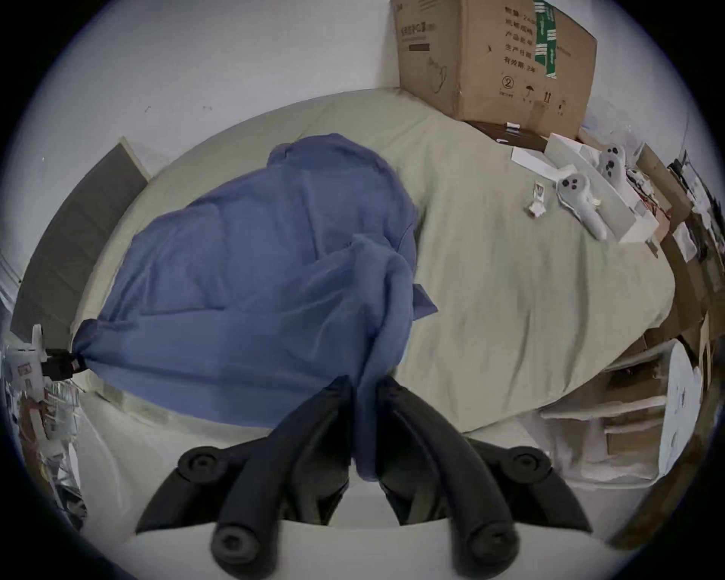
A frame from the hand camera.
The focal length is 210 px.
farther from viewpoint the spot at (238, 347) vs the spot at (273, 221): The spot at (273, 221)
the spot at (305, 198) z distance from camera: 242 mm
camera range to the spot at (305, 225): 224 mm
